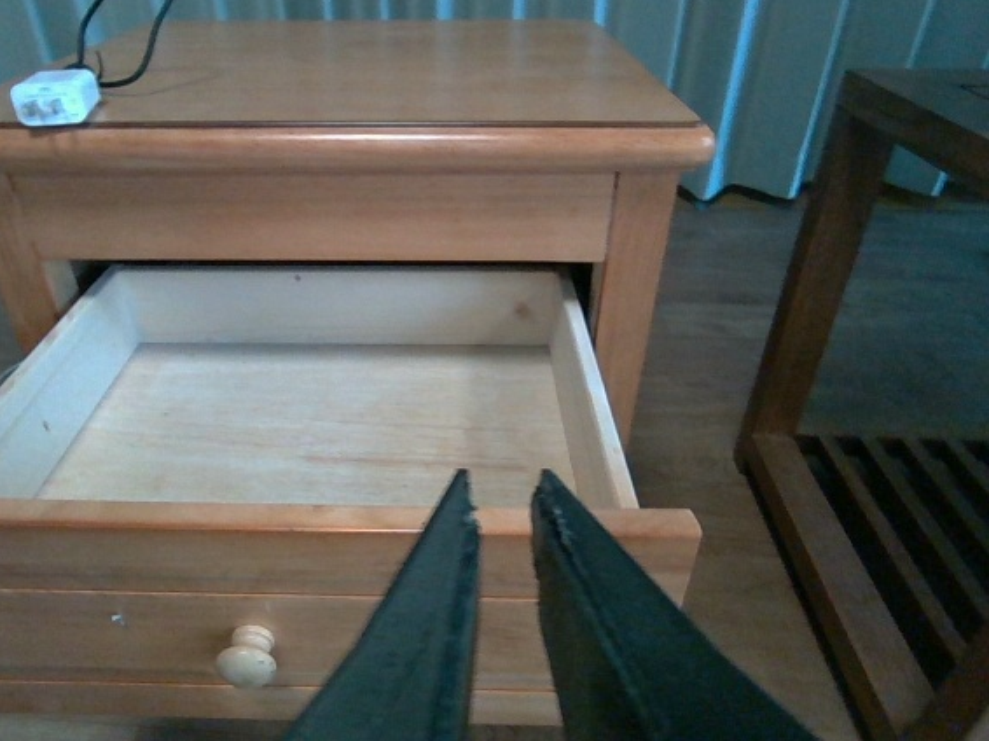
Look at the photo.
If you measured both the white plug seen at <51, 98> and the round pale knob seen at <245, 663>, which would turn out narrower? round pale knob
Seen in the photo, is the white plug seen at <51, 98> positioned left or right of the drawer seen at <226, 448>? left
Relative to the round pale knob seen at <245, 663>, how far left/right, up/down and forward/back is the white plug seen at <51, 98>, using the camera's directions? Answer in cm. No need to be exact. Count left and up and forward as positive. (14, 27, 10)
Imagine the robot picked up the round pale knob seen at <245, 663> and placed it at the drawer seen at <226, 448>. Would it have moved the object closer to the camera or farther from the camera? farther
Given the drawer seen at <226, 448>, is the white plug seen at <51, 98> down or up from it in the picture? up
